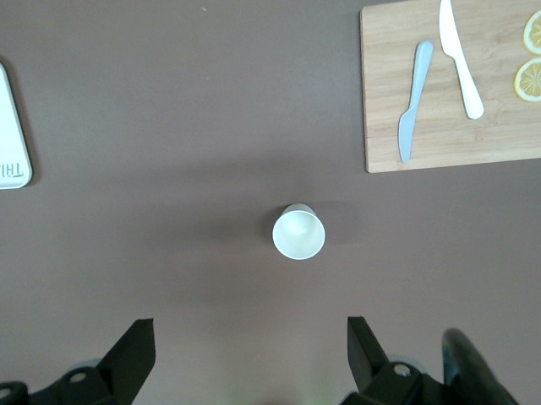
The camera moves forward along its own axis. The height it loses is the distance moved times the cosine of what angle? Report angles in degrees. 14
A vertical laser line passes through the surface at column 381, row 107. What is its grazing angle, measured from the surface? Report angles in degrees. 88
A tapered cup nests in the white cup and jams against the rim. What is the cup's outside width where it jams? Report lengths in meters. 0.070
